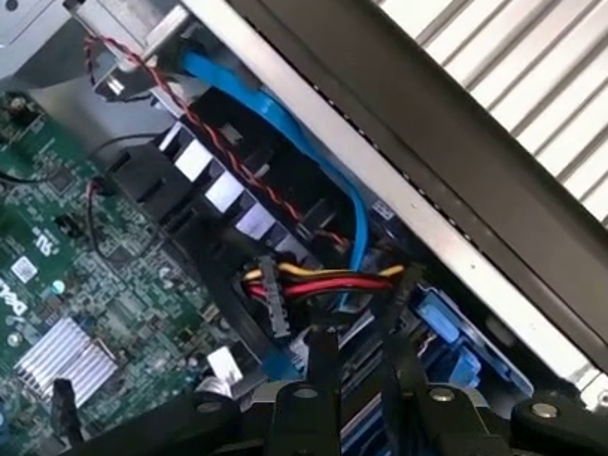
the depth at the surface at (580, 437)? From the viewpoint of this photo, the surface at (580, 437) is 9.7 centimetres away.
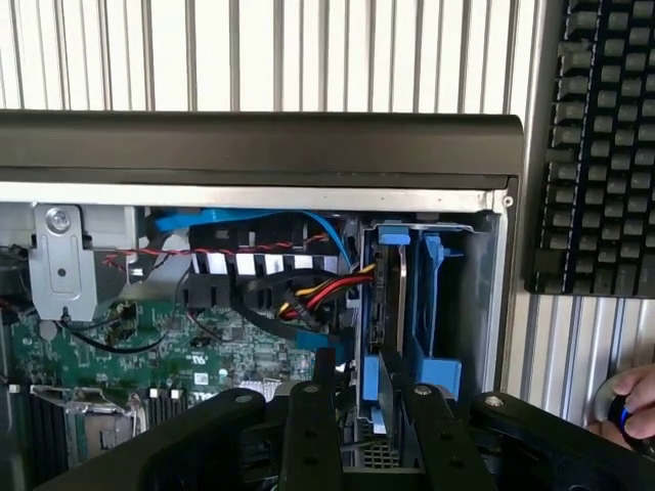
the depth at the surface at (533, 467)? From the viewpoint of this photo, the surface at (533, 467) is 8.8 centimetres away.
